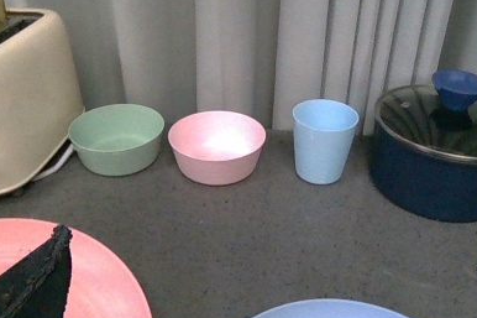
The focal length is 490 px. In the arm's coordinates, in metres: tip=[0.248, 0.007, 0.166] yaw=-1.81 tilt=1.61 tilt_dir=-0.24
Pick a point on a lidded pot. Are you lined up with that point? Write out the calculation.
Lidded pot: pixel (450, 161)
Spot straight below the gripper: below the picture
Error right in the picture ≈ 0.200 m
Error up in the picture ≈ 0.338 m
Picture right, in the arm's axes = (cos(yaw), sin(yaw)) = (cos(-1.81), sin(-1.81)) = (-0.237, -0.972)
Picture up, in the arm's axes = (-sin(yaw), cos(yaw)) = (0.972, -0.237)
Move = error right · picture right + error up · picture up = 0.200 · (-0.237, -0.972) + 0.338 · (0.972, -0.237) = (0.281, -0.275) m
New position = tip + move = (0.248, 0.007) + (0.281, -0.275) = (0.529, -0.268) m
Length of the move = √(0.281² + (-0.275)²) = 0.393 m
Lined up (within 0.02 m)? 0.393 ≥ 0.02, so no
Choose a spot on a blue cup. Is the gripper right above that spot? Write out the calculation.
Blue cup: pixel (326, 140)
Spot straight below the gripper: below the picture
Error right in the picture ≈ 0.089 m
Error up in the picture ≈ 0.396 m
Picture right, in the arm's axes = (cos(yaw), sin(yaw)) = (cos(-1.81), sin(-1.81)) = (-0.237, -0.972)
Picture up, in the arm's axes = (-sin(yaw), cos(yaw)) = (0.972, -0.237)
Move = error right · picture right + error up · picture up = 0.089 · (-0.237, -0.972) + 0.396 · (0.972, -0.237) = (0.364, -0.180) m
New position = tip + move = (0.248, 0.007) + (0.364, -0.180) = (0.612, -0.173) m
Length of the move = √(0.364² + (-0.180)²) = 0.406 m
Lined up (within 0.02 m)? 0.406 ≥ 0.02, so no
